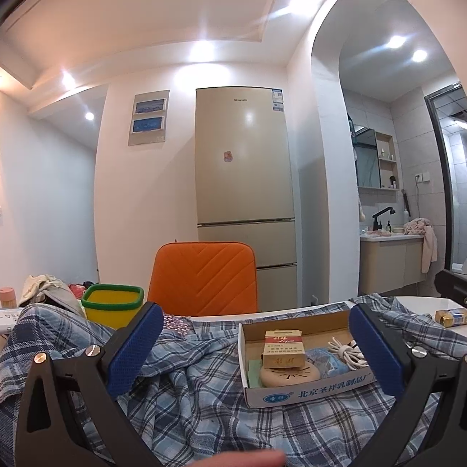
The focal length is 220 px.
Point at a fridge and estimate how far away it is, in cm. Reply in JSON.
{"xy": [245, 187], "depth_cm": 114.0}
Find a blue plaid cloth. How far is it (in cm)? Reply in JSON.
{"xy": [198, 388], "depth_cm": 23.8}
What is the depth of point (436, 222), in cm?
151.1
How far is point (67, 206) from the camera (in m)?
2.202
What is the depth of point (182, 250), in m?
0.659
